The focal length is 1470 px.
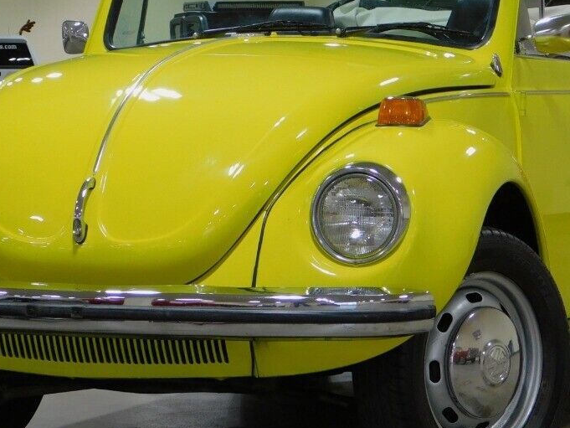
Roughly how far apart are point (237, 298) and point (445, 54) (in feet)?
4.05

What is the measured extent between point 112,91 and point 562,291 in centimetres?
144

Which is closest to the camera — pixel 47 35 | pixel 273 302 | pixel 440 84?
pixel 273 302

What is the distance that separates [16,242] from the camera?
347 centimetres

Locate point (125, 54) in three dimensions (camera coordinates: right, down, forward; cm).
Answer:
(-44, -44, 407)

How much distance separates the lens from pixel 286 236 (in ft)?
10.9

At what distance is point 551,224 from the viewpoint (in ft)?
13.5

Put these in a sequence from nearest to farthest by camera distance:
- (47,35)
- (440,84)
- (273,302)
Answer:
1. (273,302)
2. (440,84)
3. (47,35)

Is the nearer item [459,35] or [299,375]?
[299,375]

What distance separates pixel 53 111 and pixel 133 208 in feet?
1.42

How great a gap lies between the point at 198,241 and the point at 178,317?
0.72ft

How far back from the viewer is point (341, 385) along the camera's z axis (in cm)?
451

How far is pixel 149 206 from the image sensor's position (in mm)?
3417

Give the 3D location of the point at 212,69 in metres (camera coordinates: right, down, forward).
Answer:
(-0.19, -0.37, 3.77)

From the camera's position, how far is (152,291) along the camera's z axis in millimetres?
3247

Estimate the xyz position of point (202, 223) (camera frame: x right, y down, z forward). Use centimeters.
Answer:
(-19, 2, 335)

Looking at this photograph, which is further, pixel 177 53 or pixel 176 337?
pixel 177 53

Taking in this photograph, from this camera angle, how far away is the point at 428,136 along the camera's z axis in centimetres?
346

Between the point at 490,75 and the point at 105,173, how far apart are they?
45.7 inches

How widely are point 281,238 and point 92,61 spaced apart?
994 millimetres

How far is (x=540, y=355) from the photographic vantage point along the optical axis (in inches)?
148

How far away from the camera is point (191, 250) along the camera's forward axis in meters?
3.34

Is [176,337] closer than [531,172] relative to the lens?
Yes
